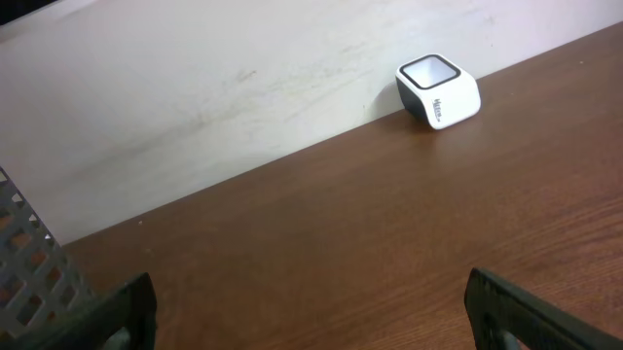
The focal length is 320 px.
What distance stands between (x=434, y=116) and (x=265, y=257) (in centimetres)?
33.3

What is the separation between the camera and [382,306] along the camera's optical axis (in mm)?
286

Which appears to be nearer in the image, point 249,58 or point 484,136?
point 484,136

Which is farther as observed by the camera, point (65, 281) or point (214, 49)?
point (214, 49)

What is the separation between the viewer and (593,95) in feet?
1.43

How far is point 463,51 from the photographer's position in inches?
23.40

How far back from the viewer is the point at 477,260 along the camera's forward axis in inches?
11.45

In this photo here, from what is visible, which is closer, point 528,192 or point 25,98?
point 528,192

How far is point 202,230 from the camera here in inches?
20.47

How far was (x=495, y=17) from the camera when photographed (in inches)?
22.54

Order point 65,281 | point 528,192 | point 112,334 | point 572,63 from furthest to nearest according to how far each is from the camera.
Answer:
1. point 572,63
2. point 528,192
3. point 65,281
4. point 112,334

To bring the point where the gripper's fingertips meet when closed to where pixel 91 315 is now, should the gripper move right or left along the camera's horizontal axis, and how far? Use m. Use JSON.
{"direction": "left", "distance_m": 0.049}

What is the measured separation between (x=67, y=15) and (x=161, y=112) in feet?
0.65

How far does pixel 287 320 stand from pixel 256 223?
19.4cm

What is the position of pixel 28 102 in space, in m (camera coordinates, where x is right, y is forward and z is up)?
(-0.501, 0.552, 0.131)

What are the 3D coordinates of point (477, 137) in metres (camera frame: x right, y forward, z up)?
(0.239, 0.455, 0.056)

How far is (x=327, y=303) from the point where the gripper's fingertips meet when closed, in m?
0.23

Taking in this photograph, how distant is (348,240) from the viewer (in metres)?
0.38

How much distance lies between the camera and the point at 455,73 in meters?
0.50

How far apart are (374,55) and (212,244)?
43.1 cm

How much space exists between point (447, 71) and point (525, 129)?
15.3 cm

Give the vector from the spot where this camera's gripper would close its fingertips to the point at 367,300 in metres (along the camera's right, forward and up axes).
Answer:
(0.053, 0.202, -0.084)

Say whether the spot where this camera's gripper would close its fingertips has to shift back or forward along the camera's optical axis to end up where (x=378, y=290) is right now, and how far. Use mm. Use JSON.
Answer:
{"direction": "forward", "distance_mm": 207}

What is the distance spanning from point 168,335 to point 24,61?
0.52m

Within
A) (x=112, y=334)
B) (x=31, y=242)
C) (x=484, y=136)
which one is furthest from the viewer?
(x=484, y=136)

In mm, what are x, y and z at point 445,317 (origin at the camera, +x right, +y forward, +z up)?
(109, 257, -116)

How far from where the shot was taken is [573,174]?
33.2cm
